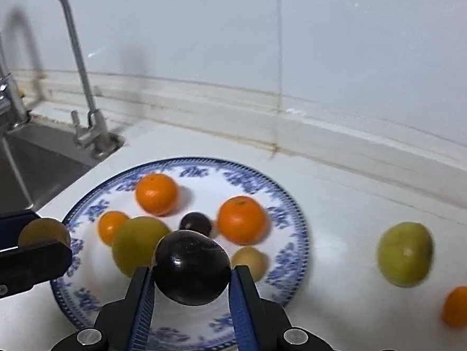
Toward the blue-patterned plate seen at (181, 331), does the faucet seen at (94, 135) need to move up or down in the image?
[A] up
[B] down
B
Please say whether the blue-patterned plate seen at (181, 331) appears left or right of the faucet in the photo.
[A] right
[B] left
A
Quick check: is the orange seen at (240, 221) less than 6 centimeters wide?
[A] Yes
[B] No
A
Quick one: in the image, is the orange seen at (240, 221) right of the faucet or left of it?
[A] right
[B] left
A
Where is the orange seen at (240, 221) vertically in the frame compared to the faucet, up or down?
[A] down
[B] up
A
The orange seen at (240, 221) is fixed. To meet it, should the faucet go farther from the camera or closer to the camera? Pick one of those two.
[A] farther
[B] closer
B
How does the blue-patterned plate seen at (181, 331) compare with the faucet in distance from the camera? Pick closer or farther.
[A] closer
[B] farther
A
